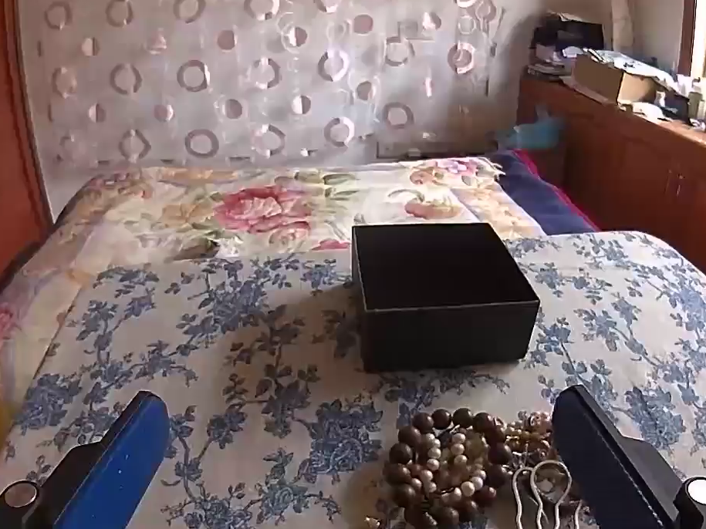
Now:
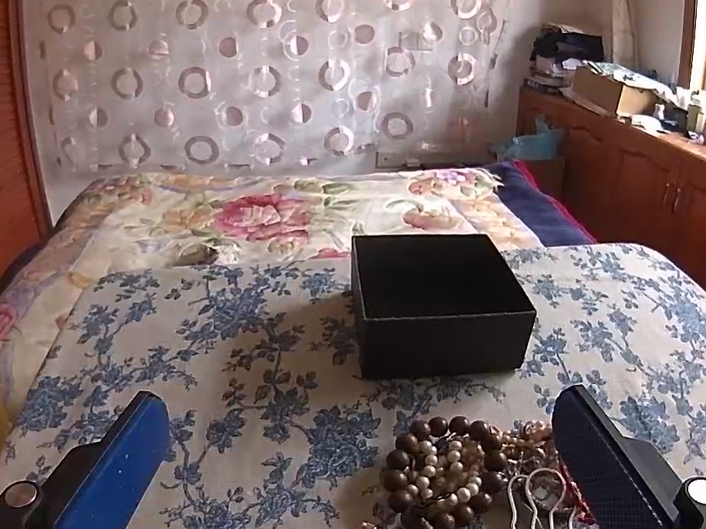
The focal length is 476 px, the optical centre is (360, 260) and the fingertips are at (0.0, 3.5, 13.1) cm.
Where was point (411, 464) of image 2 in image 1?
[414, 458]
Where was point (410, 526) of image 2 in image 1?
[414, 521]
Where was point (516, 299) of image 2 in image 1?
[519, 288]
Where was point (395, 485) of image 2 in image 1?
[398, 479]
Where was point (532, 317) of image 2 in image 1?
[536, 306]
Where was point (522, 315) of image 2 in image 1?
[526, 305]
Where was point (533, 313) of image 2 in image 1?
[536, 302]
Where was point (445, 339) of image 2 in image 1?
[448, 330]
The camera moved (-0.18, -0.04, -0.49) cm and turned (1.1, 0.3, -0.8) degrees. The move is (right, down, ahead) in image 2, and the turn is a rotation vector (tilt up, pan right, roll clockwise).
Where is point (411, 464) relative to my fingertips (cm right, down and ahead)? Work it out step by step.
In image 1: (414, 458)
Lens distortion: too large to triangulate
Depth by eye: about 26.6 cm
Right of the camera: about 3.0 cm
Down from the camera: about 12.3 cm
From the fingertips = (right, down, depth) - fingertips = (3.0, 12.3, 26.6) - (0.0, 3.5, 13.1) = (3.0, 8.8, 13.5) cm
If I closed now, would that point be between the fingertips? no
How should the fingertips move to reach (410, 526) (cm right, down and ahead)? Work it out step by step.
In image 1: (414, 521)
Lens distortion: too large to triangulate
Depth by eye: about 22.9 cm
Right of the camera: about 2.7 cm
Down from the camera: about 14.5 cm
From the fingertips = (right, down, depth) - fingertips = (2.7, 14.5, 22.9) - (0.0, 3.5, 13.1) = (2.7, 11.0, 9.8) cm
If I closed now, would that point be between the fingertips? no
